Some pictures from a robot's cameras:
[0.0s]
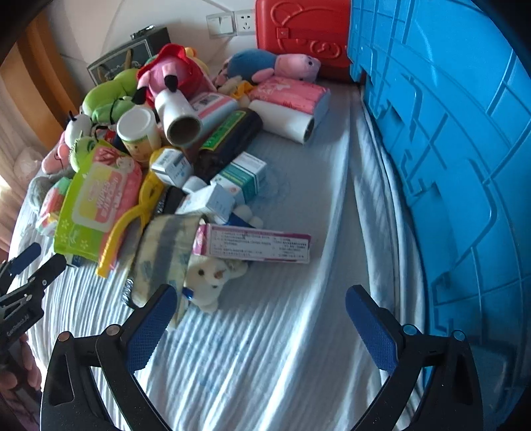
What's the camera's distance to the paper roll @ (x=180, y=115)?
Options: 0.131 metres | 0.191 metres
0.191 metres
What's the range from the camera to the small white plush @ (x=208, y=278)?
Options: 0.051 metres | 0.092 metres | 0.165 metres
0.165 metres
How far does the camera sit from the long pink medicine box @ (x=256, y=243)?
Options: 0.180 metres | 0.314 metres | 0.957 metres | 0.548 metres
0.180 metres
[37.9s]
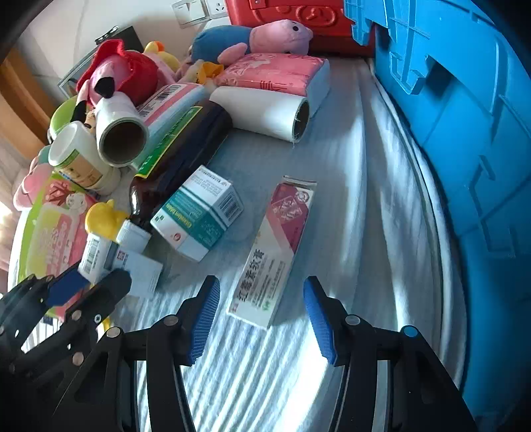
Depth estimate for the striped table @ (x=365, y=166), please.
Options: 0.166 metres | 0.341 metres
0.166 metres
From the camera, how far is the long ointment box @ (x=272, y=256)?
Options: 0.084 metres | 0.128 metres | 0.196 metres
0.128 metres
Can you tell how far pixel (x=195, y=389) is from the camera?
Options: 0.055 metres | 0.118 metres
0.118 metres
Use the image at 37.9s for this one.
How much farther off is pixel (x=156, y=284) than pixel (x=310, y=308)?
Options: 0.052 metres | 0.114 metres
0.052 metres
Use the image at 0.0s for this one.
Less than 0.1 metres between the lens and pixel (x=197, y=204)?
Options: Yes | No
No
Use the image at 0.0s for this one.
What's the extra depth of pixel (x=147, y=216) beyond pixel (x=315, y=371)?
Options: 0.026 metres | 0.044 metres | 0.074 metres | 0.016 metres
0.074 metres
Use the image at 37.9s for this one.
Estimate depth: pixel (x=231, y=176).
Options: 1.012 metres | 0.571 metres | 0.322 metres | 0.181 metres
0.181 metres
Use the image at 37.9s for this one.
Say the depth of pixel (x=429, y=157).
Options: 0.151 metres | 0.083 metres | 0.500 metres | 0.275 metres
0.151 metres
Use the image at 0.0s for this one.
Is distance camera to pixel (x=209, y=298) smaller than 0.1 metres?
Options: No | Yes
No
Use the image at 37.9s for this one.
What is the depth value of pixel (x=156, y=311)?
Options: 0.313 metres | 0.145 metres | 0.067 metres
0.145 metres
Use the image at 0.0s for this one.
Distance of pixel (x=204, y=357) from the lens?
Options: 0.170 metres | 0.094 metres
0.170 metres
